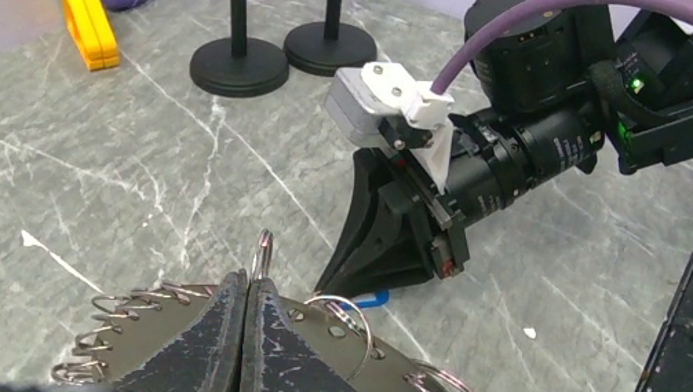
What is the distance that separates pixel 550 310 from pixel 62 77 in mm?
534

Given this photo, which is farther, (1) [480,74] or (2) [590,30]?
(1) [480,74]

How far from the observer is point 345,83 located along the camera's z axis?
0.317 meters

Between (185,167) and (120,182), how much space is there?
0.060 metres

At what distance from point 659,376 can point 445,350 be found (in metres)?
0.142

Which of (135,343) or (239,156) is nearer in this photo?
(135,343)

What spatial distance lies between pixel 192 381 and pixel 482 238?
1.460 ft

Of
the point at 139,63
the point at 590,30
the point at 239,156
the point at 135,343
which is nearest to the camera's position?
the point at 590,30

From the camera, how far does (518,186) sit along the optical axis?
1.237ft

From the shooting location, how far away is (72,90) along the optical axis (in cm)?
60.7

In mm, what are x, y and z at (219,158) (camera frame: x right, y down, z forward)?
(-119, -34, 548)

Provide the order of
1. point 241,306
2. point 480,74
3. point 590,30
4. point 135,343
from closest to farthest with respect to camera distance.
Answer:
point 241,306
point 590,30
point 480,74
point 135,343

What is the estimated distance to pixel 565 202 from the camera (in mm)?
550

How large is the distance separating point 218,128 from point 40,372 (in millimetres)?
293

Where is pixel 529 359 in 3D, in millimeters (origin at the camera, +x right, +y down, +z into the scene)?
(124, 113, 419)

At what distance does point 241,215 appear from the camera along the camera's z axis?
0.494 metres

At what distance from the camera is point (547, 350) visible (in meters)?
0.427

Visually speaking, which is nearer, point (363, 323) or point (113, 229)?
point (363, 323)

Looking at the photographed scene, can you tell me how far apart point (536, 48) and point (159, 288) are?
286mm

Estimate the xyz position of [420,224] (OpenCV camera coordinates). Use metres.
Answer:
(0.044, 0.018, 0.365)

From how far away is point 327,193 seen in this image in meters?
0.526

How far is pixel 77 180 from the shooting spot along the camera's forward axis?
503mm

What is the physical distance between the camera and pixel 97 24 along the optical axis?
62.5cm
